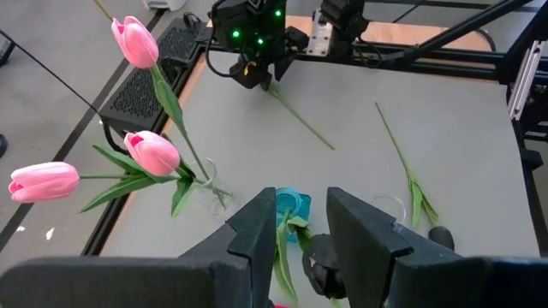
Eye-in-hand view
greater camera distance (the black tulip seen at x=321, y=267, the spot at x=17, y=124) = spot at x=17, y=124
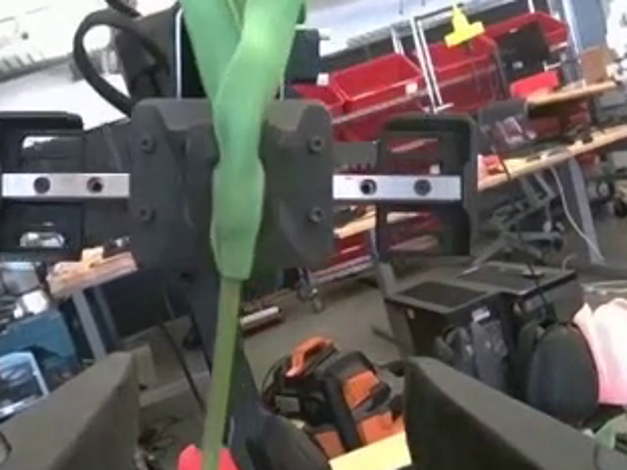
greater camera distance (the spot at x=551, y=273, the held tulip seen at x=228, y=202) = spot at x=551, y=273
